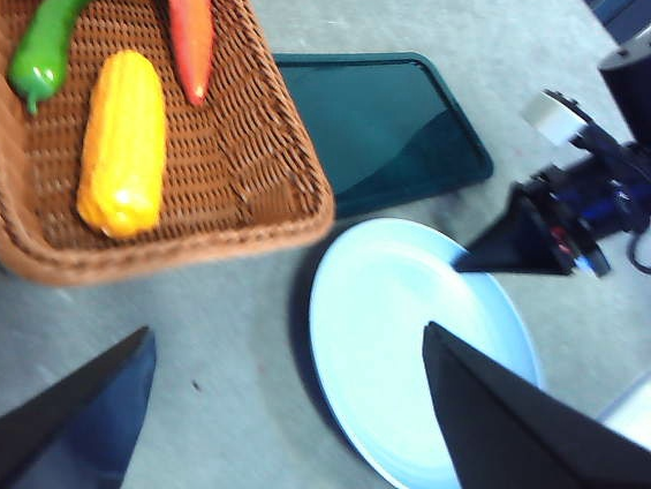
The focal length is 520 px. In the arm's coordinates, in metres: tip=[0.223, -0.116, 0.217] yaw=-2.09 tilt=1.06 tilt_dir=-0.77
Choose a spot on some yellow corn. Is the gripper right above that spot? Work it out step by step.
Yellow corn: at (119, 192)
Spot straight below the gripper: (135, 486)
Error right in the image ≈ -0.045 m
Error up in the image ≈ 0.130 m
Image right, in the arm's axes = (cos(yaw), sin(yaw)) = (cos(-2.09), sin(-2.09)) = (-0.496, -0.868)
Image up, in the arm's axes = (-sin(yaw), cos(yaw)) = (0.868, -0.496)
Move = error right · image right + error up · image up = -0.045 · (-0.496, -0.868) + 0.130 · (0.868, -0.496) = (0.135, -0.025) m
Target = tip + move = (0.223, -0.116) + (0.135, -0.025) = (0.358, -0.141) m
Distance to move = √(0.135² + (-0.025)²) = 0.137 m
Lined up (within 0.02 m)? 0.137 ≥ 0.02, so no
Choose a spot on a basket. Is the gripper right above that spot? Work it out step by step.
Basket: at (248, 189)
Spot straight below the gripper: (135, 486)
Error right in the image ≈ 0.040 m
Error up in the image ≈ 0.186 m
Image right, in the arm's axes = (cos(yaw), sin(yaw)) = (cos(-2.09), sin(-2.09)) = (-0.496, -0.868)
Image up, in the arm's axes = (-sin(yaw), cos(yaw)) = (0.868, -0.496)
Move = error right · image right + error up · image up = 0.040 · (-0.496, -0.868) + 0.186 · (0.868, -0.496) = (0.142, -0.127) m
Target = tip + move = (0.223, -0.116) + (0.142, -0.127) = (0.365, -0.243) m
Distance to move = √(0.142² + (-0.127)²) = 0.191 m
Lined up (within 0.02 m)? 0.191 ≥ 0.02, so no
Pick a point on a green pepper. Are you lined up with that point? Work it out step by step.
Green pepper: at (37, 70)
Spot straight below the gripper: (135, 486)
Error right in the image ≈ -0.107 m
Error up in the image ≈ 0.209 m
Image right, in the arm's axes = (cos(yaw), sin(yaw)) = (cos(-2.09), sin(-2.09)) = (-0.496, -0.868)
Image up, in the arm's axes = (-sin(yaw), cos(yaw)) = (0.868, -0.496)
Move = error right · image right + error up · image up = -0.107 · (-0.496, -0.868) + 0.209 · (0.868, -0.496) = (0.234, -0.011) m
Target = tip + move = (0.223, -0.116) + (0.234, -0.011) = (0.457, -0.127) m
Distance to move = √(0.234² + (-0.011)²) = 0.234 m
Lined up (within 0.02 m)? 0.234 ≥ 0.02, so no
